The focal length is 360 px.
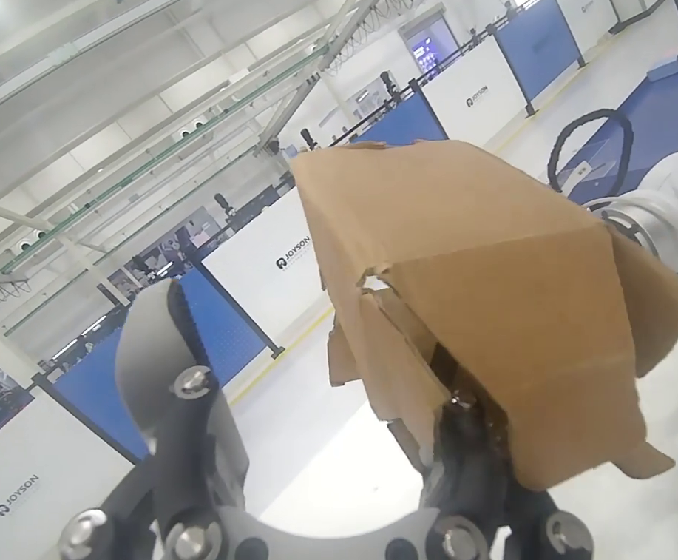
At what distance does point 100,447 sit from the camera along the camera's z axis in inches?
107.37

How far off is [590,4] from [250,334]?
5898 mm

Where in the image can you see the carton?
[478, 277]

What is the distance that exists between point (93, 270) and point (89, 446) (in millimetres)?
2992

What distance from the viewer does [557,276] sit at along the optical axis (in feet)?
0.300

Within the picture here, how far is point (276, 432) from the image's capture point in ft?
7.479

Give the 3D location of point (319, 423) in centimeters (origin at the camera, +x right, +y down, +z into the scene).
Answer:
(-11.9, 86.1, 205.9)

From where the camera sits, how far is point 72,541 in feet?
0.214

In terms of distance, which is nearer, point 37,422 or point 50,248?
point 37,422

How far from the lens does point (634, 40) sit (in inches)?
163.63

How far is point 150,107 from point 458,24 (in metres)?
4.847

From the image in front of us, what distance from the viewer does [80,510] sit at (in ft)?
8.758

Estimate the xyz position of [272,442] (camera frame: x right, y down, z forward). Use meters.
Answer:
(-0.434, 1.054, 2.209)

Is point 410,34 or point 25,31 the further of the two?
point 410,34

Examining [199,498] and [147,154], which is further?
[147,154]

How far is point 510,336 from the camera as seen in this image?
8.6 centimetres

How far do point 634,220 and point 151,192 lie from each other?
601.2cm

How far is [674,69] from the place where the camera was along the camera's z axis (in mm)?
779
